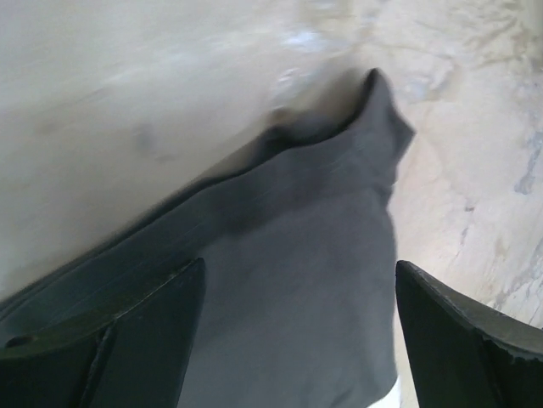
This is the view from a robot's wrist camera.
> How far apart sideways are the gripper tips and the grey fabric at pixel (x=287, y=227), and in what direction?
Left by 0.7 centimetres.
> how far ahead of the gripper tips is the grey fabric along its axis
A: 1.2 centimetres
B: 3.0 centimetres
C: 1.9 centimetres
B: 3.0 centimetres
